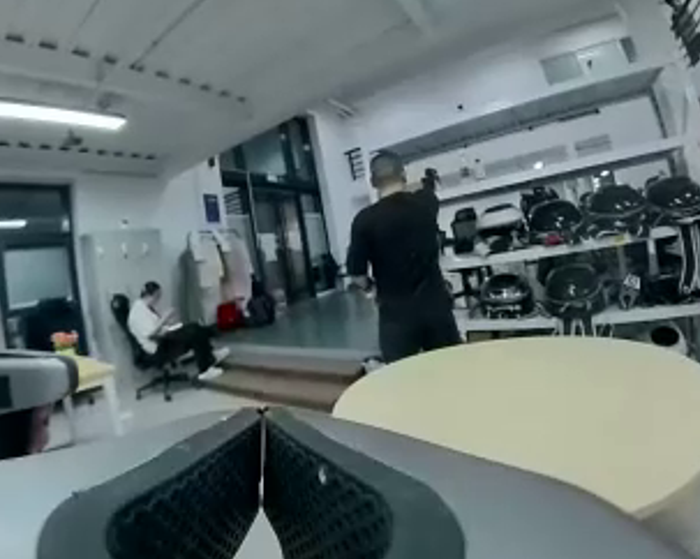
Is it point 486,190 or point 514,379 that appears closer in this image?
point 514,379

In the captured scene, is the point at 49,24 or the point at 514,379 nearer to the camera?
the point at 514,379

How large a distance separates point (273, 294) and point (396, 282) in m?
4.225

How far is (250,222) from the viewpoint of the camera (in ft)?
17.998

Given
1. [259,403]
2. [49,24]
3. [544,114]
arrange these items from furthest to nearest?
[259,403] > [544,114] > [49,24]

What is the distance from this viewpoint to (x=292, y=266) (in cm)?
616.8

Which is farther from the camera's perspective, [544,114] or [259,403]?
[259,403]

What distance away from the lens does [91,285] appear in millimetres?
3091

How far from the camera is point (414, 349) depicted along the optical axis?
73.07 inches

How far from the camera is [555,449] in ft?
2.025

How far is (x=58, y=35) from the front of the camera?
1377mm

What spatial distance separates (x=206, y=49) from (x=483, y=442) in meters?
2.816

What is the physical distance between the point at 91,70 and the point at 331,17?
1798 millimetres

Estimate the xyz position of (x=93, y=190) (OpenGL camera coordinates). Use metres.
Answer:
(-3.039, 1.044, -3.339)

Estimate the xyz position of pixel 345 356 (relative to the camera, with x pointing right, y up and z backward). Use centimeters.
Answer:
(-3.0, -69.7, -316.6)

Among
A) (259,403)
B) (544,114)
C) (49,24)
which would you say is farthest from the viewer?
(259,403)

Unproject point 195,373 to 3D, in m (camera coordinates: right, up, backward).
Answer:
(-1.603, -1.037, -3.423)

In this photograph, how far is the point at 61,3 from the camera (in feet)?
3.801

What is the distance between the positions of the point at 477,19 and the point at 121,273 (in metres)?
4.071

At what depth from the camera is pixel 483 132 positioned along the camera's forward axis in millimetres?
2312

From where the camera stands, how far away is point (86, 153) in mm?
3191

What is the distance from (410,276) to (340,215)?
480.0 cm

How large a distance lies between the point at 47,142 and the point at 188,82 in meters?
1.860
